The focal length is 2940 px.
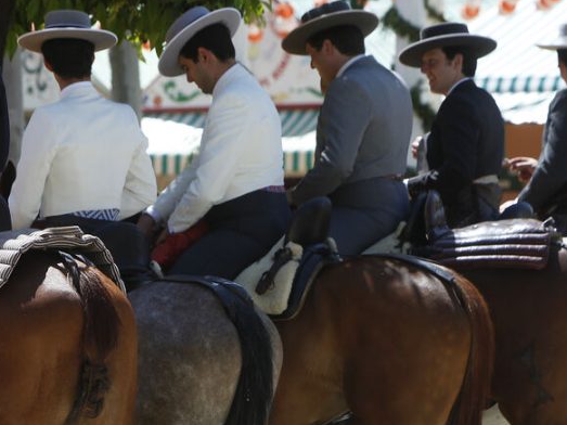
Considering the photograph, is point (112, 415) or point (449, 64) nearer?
point (112, 415)

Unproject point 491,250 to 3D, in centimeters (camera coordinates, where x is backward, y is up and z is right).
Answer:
(-1412, -18, 100)

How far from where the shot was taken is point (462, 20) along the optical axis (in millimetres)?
44722

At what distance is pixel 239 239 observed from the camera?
13803 millimetres

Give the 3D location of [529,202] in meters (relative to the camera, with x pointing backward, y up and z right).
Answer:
(-17.14, 0.06, 1.43)

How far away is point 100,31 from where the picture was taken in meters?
13.5

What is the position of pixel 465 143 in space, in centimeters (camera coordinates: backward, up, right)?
(-1579, 37, 98)

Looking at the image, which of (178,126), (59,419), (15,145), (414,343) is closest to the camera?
(59,419)

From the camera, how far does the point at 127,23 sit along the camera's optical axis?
1960 cm

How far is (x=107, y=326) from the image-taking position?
10411mm

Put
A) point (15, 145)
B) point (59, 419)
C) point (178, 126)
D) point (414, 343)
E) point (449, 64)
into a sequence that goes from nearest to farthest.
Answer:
1. point (59, 419)
2. point (414, 343)
3. point (449, 64)
4. point (15, 145)
5. point (178, 126)

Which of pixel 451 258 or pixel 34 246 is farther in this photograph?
pixel 451 258

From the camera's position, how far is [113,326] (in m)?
10.4

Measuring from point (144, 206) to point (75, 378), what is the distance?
4.26m

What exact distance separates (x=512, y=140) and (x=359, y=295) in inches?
1200

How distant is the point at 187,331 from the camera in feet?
39.3

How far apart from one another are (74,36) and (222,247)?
1214 mm

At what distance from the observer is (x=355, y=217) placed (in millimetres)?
14462

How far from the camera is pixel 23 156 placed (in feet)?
43.1

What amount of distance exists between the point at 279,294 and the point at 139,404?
1210mm

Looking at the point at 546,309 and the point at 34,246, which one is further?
the point at 546,309

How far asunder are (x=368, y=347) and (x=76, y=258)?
90.9 inches

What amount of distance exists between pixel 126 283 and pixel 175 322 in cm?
73
